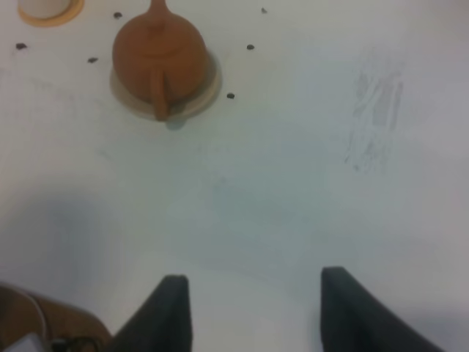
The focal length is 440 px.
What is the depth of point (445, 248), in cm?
37.2
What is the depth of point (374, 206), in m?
0.391
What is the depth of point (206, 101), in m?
0.438
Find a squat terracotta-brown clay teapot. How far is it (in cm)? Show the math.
Position in the image: (160, 56)
Opposite edges: (126, 23), (194, 92)
Size in pixels = √((194 - 126)² + (92 - 23)²) = 97 px
True size ≈ 8.7 cm
Depth = focal length × true size / size in pixels = 440 × 8.7 / 97 = 39.5 cm
